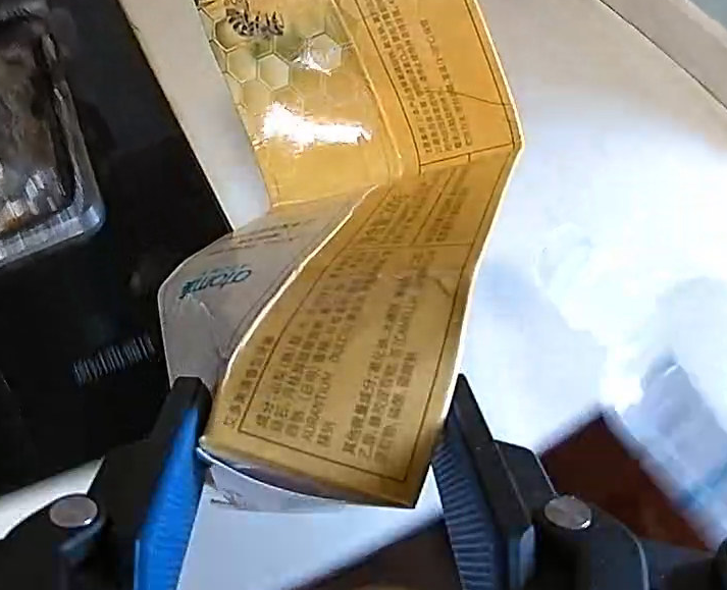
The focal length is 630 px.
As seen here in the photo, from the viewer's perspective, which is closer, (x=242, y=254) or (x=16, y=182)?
(x=242, y=254)

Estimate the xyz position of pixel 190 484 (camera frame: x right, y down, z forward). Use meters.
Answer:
(-0.030, 0.034, 0.105)

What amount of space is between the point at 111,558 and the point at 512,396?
223mm

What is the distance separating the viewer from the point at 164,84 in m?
0.355

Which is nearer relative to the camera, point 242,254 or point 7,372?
point 242,254

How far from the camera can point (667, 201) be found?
33.2cm

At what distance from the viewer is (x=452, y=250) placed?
13.8 centimetres

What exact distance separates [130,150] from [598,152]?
0.269 m

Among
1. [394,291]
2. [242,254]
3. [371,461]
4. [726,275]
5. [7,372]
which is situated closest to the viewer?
[371,461]

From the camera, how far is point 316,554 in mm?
238

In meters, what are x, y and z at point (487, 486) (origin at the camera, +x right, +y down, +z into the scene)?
(0.020, 0.030, 0.093)

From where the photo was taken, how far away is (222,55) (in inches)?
7.39

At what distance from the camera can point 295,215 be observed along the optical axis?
0.188 meters

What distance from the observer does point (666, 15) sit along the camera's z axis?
374mm

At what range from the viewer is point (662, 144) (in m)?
0.354

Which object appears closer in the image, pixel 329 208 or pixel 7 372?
pixel 329 208

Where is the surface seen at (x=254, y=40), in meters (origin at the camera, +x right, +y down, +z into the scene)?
(-0.033, -0.078, 0.179)

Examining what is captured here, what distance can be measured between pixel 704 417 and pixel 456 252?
0.210 m

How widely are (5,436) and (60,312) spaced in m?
0.066

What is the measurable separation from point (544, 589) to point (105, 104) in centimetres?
35.0

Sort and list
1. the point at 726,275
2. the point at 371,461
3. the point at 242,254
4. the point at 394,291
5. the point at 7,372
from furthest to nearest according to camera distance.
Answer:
the point at 726,275 > the point at 7,372 > the point at 242,254 > the point at 394,291 > the point at 371,461

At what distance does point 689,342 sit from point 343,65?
22.8cm

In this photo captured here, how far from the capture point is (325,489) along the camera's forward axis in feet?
0.353
